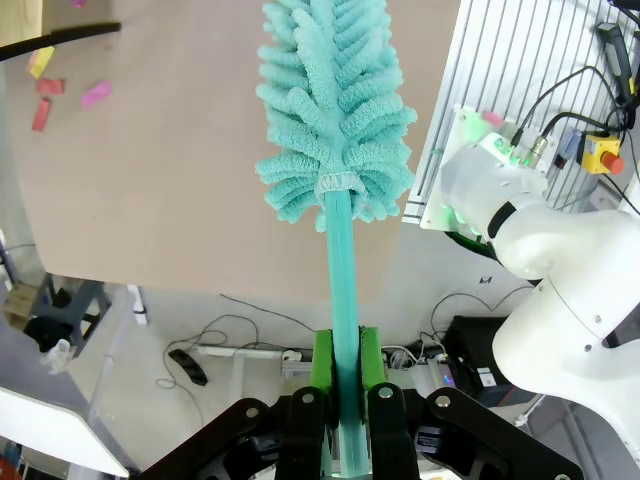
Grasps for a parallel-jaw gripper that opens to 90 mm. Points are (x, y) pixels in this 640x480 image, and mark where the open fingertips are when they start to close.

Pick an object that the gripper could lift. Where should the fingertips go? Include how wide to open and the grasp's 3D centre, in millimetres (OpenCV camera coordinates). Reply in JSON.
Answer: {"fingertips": [[89, 23], [90, 45]], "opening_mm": 29, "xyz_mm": [-279, -254, 314]}

